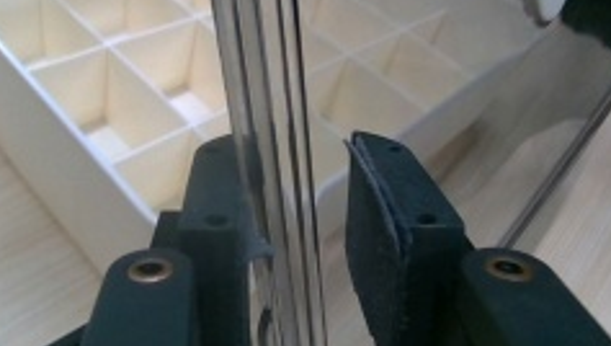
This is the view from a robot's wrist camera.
**Question:** distance camera pixel (x=42, y=21)
Give it in metres.
**Answer:** 0.284 metres

**Question:** Which of these two is further from the camera: pixel (x=246, y=101), pixel (x=132, y=81)?
**Answer:** pixel (x=132, y=81)

**Question:** Can you tell me which is farther away, pixel (x=212, y=189) or pixel (x=179, y=120)?
**Answer:** pixel (x=179, y=120)

**Question:** What distance separates pixel (x=408, y=272) from the camera in metres?
**Answer:** 0.080 metres

